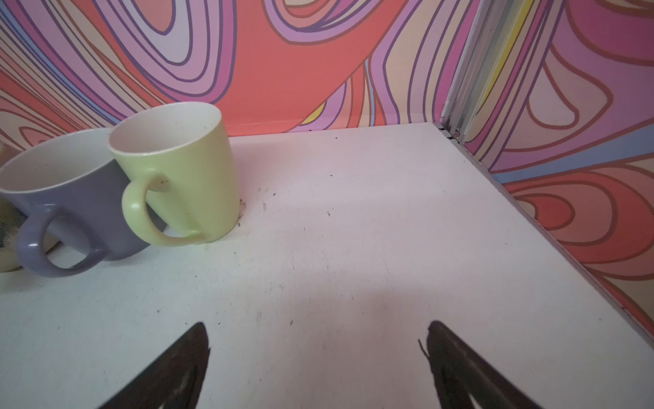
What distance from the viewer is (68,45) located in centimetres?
31.9

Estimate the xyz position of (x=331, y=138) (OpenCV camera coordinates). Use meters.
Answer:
(0.025, -0.096, 0.358)

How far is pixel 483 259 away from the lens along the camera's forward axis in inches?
8.06

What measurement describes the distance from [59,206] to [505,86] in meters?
0.498

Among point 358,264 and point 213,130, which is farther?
point 358,264

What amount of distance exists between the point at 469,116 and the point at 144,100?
1.745ft

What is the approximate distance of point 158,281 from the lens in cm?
20.0

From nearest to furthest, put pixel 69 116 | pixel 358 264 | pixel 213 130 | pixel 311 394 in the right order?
pixel 311 394
pixel 213 130
pixel 358 264
pixel 69 116

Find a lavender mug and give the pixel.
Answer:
(71,198)

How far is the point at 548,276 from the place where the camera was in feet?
0.632

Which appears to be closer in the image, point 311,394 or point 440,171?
point 311,394

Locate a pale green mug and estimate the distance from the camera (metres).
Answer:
(187, 169), 0.171 metres

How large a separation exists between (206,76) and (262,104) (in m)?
0.090

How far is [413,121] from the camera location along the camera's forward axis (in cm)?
42.2

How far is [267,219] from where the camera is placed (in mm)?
246

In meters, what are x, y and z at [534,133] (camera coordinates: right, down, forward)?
(0.270, -0.081, 0.281)

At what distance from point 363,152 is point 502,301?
0.721 feet

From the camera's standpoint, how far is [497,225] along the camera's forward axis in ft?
0.757

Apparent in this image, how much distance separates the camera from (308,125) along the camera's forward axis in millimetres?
410
